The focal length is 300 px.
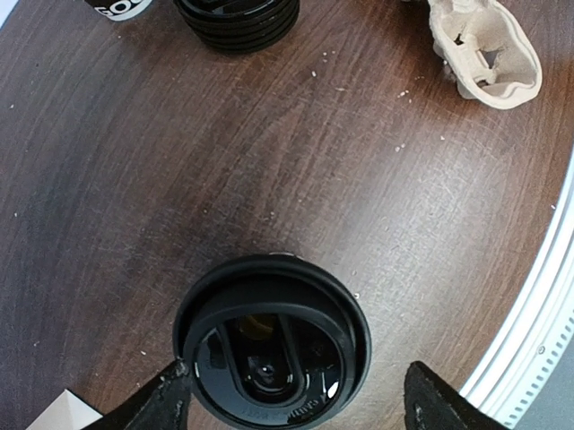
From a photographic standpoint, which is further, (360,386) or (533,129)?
(533,129)

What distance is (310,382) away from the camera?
111mm

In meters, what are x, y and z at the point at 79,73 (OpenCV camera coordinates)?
(-0.210, -0.147, 0.217)

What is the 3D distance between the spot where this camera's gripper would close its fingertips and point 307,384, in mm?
22

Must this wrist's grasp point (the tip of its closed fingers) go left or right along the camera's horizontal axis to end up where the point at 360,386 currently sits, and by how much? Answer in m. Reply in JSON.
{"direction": "right", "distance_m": 0.029}

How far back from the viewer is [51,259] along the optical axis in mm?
226

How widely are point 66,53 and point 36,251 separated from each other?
0.205 m

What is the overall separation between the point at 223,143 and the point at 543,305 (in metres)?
0.352

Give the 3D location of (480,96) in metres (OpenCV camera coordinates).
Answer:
(0.139, -0.096, 0.183)

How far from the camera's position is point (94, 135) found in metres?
0.221

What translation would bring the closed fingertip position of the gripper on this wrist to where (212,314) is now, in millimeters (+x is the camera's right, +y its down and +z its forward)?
(-32, -19, 12)

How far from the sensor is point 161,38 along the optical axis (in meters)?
0.218

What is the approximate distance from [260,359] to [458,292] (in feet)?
0.658

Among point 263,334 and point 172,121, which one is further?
point 172,121

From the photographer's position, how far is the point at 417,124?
8.95 inches

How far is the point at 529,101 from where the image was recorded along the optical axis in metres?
0.228

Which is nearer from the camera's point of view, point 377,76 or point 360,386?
point 360,386

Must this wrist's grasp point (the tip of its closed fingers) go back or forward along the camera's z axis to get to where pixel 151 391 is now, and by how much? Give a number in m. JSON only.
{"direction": "back", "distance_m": 0.024}

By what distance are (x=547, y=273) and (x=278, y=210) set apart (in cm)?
28.4

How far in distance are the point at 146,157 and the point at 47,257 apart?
14.8 cm

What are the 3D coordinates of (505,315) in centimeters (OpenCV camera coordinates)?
(20.7, 9.0, 23.9)

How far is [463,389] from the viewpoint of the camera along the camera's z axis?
0.242 meters

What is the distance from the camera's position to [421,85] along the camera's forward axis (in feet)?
0.740

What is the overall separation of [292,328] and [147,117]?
210 millimetres

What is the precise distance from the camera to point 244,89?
22.3 centimetres
